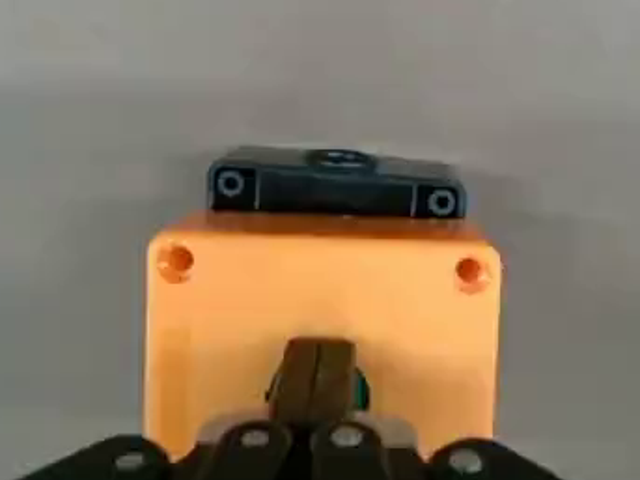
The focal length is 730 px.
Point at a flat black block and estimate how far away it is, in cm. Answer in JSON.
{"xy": [334, 185], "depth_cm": 19.3}
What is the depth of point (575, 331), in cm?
22.9
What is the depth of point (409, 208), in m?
0.194
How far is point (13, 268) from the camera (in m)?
0.229
